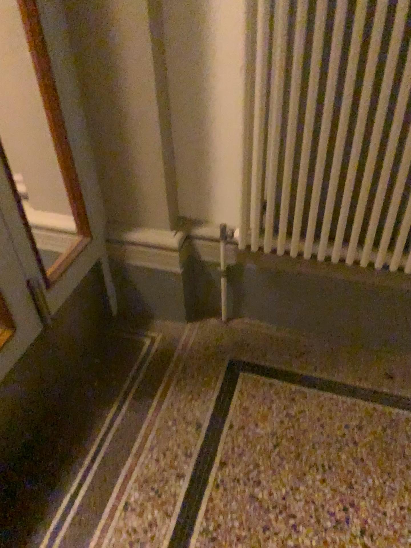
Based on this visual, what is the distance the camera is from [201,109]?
4.90ft

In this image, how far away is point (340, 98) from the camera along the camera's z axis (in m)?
1.22

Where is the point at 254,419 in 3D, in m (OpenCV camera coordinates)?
(0.17, 0.51, 1.54)

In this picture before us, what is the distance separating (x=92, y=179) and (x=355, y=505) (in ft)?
4.33

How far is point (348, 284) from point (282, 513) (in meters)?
0.81

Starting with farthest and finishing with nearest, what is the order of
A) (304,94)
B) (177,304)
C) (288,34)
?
(177,304) → (304,94) → (288,34)

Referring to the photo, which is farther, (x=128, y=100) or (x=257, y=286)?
(x=257, y=286)

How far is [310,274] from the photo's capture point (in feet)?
5.62

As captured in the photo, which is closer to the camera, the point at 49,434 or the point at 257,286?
the point at 49,434

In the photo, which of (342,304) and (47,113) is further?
(342,304)

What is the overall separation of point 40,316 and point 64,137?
59 cm

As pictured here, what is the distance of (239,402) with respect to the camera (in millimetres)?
1591

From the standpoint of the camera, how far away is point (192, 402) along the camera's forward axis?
1.60 meters

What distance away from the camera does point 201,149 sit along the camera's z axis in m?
1.59

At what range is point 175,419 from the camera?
5.08 feet

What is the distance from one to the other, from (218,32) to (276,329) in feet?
3.65

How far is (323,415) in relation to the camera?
1545mm

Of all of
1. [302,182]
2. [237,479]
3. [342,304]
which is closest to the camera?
[237,479]

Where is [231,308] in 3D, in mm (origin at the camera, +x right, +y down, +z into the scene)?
(113, 170, 1927)

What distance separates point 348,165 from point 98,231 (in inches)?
35.6

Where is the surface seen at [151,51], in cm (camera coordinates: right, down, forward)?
(-15, -63, 132)

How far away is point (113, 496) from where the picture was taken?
1.36 m

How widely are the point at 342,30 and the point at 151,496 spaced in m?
1.38
